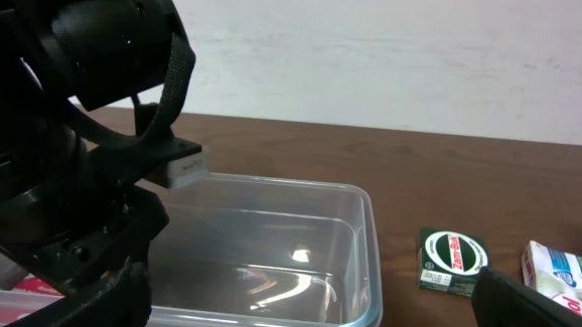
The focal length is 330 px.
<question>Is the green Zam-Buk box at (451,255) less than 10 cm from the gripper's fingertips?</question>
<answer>no</answer>
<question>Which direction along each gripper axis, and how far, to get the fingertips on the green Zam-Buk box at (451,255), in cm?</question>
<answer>right: 12.9 cm / down: 12.4 cm / forward: 17.1 cm</answer>
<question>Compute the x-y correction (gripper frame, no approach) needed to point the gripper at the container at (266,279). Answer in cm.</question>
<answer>left: 4.2 cm / down: 14.2 cm</answer>
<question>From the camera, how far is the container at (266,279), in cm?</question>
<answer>29.9 cm</answer>
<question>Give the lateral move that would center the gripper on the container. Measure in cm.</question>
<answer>left: 4.2 cm</answer>
